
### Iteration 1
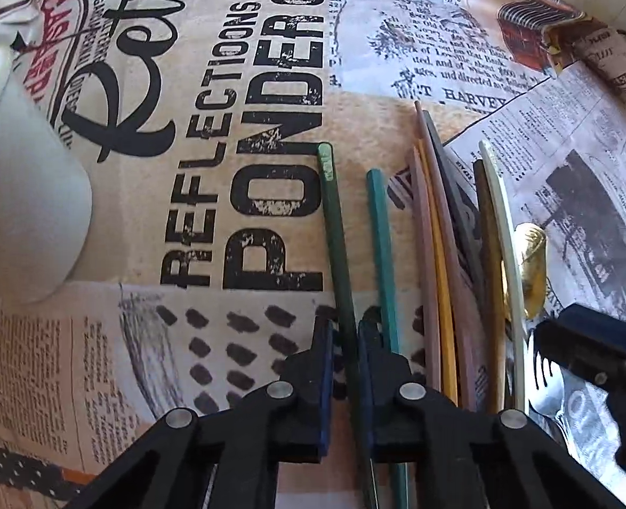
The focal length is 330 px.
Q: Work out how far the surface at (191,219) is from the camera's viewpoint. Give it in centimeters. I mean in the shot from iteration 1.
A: Its depth is about 13.8 centimetres.
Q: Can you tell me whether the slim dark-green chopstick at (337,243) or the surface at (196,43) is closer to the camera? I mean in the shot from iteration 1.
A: That would be the slim dark-green chopstick at (337,243).

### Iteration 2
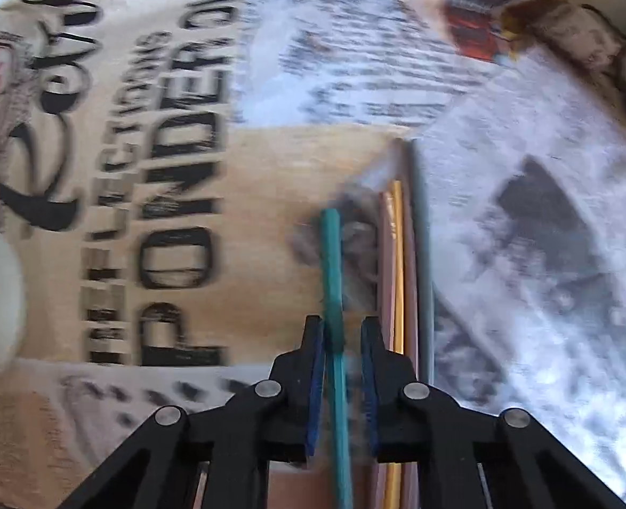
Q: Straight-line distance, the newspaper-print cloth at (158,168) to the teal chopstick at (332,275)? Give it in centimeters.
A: About 9.8 centimetres.
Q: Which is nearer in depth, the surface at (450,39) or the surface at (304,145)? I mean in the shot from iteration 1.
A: The surface at (304,145) is in front.
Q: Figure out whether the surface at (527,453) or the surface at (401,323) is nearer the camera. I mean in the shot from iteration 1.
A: The closer one is the surface at (527,453).

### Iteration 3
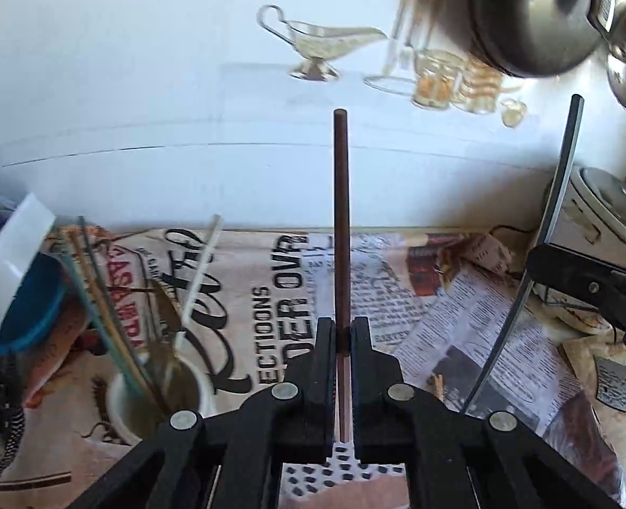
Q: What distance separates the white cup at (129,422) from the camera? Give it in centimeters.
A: Close to 21.1 centimetres.
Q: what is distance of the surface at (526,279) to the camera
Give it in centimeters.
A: About 13.2 centimetres.
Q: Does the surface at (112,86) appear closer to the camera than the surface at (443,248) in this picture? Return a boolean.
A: True
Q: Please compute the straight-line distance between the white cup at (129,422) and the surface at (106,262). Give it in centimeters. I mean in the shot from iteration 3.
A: Close to 26.4 centimetres.

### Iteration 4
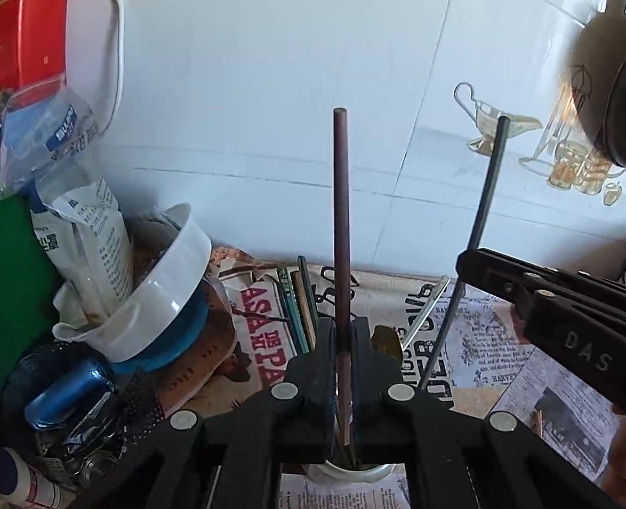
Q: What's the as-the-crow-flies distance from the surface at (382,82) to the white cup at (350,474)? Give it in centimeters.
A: I'd say 36.1 centimetres.
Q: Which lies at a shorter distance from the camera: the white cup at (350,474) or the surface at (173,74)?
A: the white cup at (350,474)
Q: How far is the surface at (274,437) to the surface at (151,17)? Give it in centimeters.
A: It's about 36.9 centimetres.
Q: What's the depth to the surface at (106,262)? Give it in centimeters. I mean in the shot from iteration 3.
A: I'd say 39.8 centimetres.

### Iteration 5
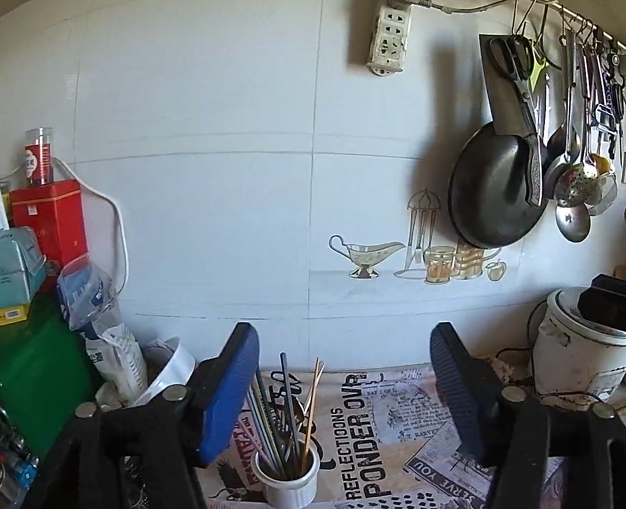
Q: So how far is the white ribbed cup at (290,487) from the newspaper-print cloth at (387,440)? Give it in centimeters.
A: About 23.4 centimetres apart.
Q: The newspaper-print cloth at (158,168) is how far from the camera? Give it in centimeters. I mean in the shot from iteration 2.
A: Somewhere near 14.4 centimetres.
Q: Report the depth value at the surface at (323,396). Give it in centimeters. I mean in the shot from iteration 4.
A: Somewhere near 7.9 centimetres.
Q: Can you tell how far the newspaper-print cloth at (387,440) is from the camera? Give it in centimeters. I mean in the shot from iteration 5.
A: Its depth is about 50.4 centimetres.
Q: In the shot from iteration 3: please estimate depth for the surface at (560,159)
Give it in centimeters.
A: Roughly 11.5 centimetres.
